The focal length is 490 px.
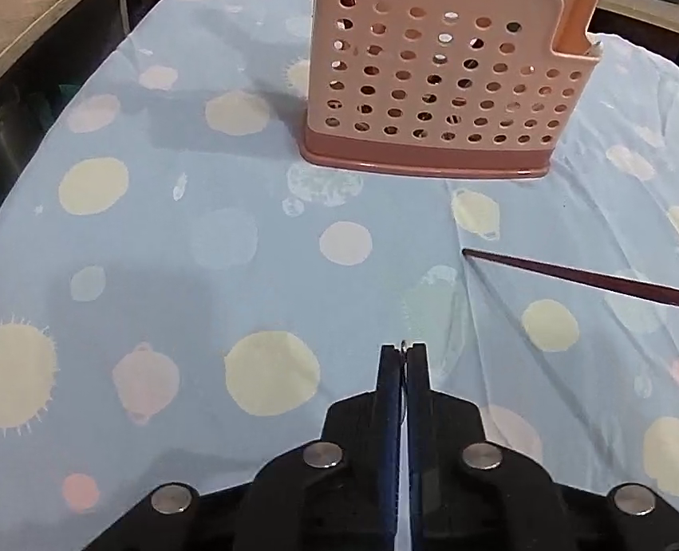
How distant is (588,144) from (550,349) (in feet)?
0.70

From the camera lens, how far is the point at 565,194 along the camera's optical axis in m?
0.33

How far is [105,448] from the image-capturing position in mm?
206

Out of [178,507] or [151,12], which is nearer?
[178,507]

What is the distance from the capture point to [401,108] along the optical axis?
0.29 metres

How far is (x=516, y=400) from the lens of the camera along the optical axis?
0.23 m

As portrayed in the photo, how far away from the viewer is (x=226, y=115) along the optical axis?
345mm

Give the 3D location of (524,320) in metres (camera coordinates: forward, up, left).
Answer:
(0.263, -0.027, -0.104)

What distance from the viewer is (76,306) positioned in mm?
248

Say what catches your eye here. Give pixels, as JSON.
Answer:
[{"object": "wooden counter", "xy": [4, 0]}]

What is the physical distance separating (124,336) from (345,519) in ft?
0.67

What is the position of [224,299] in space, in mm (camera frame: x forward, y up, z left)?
(259, -13, 62)

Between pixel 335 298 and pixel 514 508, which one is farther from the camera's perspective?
pixel 335 298

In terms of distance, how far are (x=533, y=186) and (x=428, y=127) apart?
93 mm

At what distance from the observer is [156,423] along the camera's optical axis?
21.6cm

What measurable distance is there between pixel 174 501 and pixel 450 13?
258mm

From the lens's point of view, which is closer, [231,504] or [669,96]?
[231,504]

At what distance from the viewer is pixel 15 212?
0.926 feet
